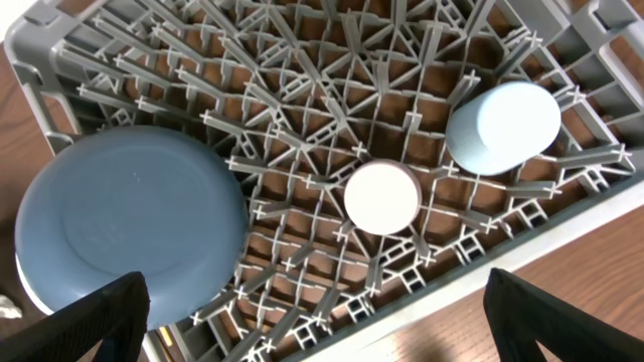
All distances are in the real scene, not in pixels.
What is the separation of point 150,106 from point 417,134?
0.278 m

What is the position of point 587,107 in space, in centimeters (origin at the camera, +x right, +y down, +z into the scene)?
(25.4, -6.8, 30.6)

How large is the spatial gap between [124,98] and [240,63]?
149 millimetres

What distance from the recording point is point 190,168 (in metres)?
0.309

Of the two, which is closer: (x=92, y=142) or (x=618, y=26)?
(x=618, y=26)

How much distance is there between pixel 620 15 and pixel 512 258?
0.696ft

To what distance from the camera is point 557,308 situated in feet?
0.222

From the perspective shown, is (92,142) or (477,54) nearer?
(92,142)

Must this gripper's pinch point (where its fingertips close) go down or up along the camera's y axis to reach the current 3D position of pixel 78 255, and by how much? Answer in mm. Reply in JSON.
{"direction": "down", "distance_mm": 28}

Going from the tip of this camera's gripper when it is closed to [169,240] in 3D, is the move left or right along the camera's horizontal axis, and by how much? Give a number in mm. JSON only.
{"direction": "left", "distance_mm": 132}

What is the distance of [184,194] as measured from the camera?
0.300m

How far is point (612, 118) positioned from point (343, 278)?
308mm

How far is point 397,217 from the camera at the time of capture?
0.258 metres

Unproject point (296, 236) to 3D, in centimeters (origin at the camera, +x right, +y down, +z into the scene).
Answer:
(-2.6, 6.7, 37.8)

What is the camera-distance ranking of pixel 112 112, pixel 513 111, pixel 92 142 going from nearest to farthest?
pixel 513 111 < pixel 92 142 < pixel 112 112

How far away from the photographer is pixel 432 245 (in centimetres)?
33.8

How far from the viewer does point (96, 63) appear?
1.264 ft

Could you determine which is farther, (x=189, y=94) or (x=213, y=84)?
(x=189, y=94)

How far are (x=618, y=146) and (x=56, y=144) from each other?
548 mm

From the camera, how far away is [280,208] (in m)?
0.355

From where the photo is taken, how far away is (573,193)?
0.318 m

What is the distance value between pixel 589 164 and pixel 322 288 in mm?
284

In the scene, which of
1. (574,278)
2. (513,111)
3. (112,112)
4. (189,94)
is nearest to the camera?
(513,111)

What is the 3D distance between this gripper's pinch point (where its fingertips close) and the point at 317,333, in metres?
0.303

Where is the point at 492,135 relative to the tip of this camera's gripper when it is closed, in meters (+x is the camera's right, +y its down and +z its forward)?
(0.129, -0.068, 0.147)

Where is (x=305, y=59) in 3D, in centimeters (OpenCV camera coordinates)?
(-1.3, -11.1, 30.4)

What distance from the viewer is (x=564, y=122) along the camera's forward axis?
32.2 cm
